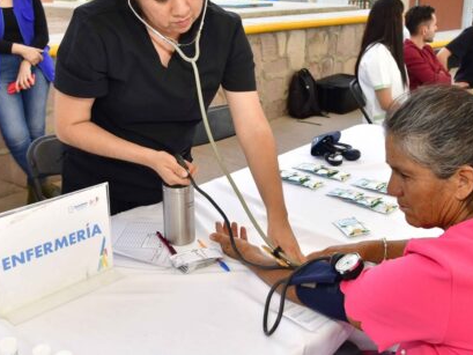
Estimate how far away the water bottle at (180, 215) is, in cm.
114.9
